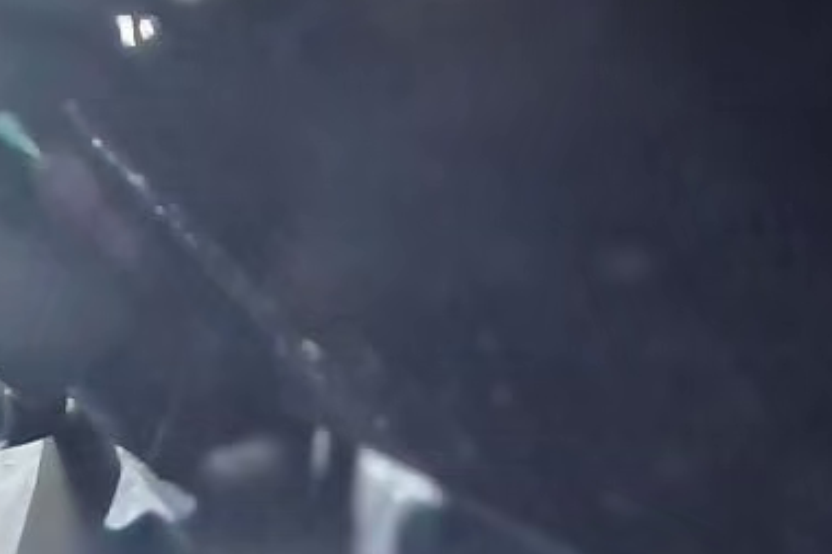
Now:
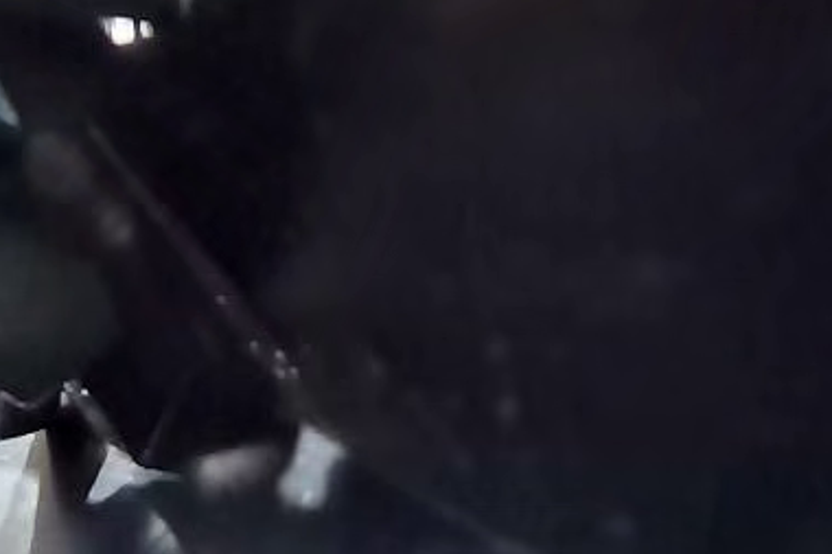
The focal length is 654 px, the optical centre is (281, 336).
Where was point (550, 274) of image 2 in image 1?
moved
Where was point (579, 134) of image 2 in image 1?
moved
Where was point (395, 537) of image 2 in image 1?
moved
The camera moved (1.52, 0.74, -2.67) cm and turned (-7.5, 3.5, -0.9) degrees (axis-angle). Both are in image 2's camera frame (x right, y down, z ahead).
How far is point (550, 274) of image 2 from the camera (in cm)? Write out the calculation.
Same point in image 1: it moved, so can't triangulate
Depth ≈ 7.0 cm
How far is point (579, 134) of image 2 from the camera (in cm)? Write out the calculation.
Same point in image 1: it moved, so can't triangulate
Depth ≈ 6.6 cm
